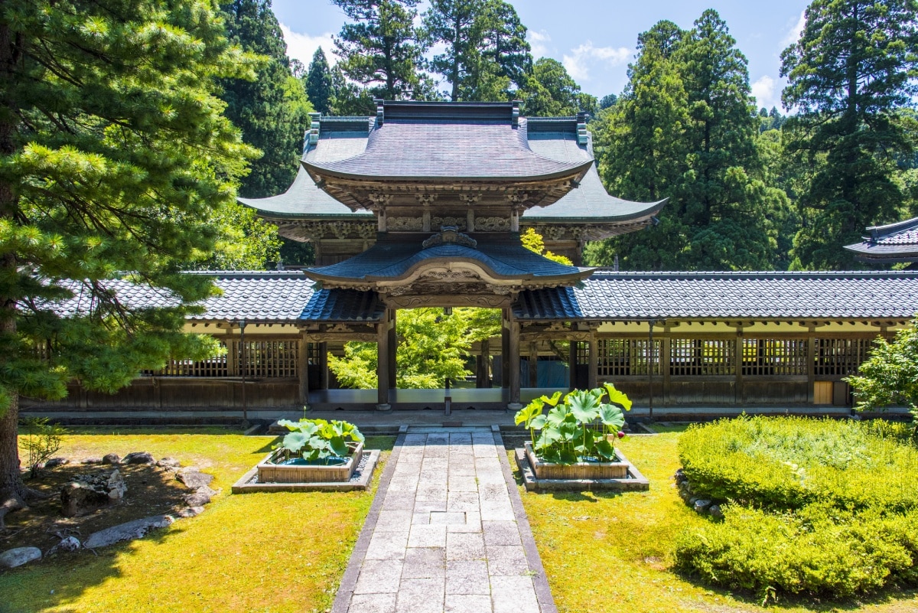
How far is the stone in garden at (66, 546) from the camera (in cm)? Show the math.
Edge pixels: (47, 551), (81, 547)
Physical size ≈ 41.4 cm
Size in pixels = √((81 − 47)² + (551 − 547)²) = 34 px
Focal length ≈ 580 px
Distance from the camera = focal length × physical size / size in pixels = 580 × 41.4 / 34 = 706.2 cm
